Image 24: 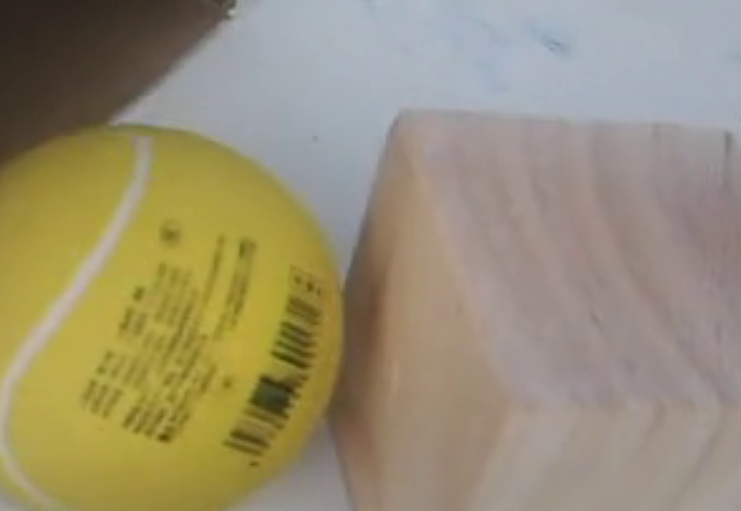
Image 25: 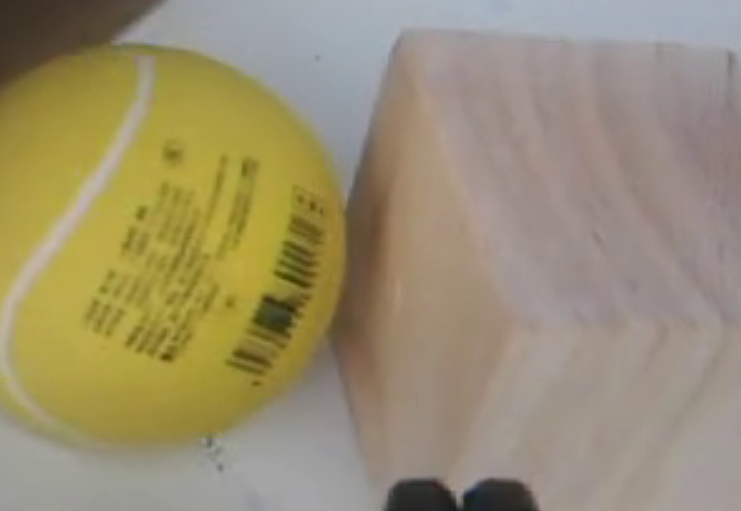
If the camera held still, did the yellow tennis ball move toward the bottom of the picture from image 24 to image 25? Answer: no
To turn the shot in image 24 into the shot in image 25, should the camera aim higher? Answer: no
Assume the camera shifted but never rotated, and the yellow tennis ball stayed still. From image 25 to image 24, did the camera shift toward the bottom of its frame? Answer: no
